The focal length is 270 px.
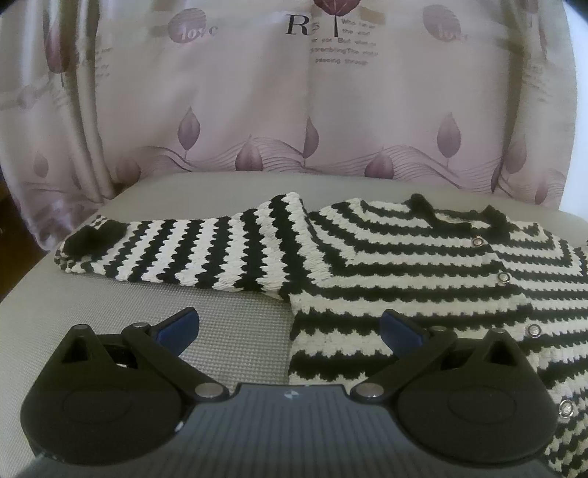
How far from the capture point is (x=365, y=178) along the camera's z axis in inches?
19.40

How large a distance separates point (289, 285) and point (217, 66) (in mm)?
433

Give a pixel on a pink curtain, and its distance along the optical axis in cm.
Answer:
[294, 103], 43.7 cm

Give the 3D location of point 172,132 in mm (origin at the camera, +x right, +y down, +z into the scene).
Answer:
(-247, -236, 497)

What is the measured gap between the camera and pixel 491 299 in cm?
22.3

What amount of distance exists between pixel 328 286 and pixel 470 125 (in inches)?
17.62

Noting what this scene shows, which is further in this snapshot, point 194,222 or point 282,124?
point 282,124

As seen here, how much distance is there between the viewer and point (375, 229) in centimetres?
33.4

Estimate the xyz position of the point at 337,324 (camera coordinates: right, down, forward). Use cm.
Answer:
(3.7, 6.2, 20.9)

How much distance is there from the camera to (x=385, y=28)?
322mm

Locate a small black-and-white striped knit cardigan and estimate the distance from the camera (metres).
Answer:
(422, 271), 0.267 metres

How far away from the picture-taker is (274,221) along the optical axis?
12.57 inches

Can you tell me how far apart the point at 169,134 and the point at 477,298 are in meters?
0.591

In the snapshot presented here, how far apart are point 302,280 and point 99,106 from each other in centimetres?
51.8

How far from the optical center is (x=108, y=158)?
475 millimetres

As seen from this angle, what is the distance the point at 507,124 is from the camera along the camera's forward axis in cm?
38.4

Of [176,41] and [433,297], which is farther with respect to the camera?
[176,41]

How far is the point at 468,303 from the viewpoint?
0.223 meters

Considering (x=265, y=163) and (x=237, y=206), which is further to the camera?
(x=265, y=163)
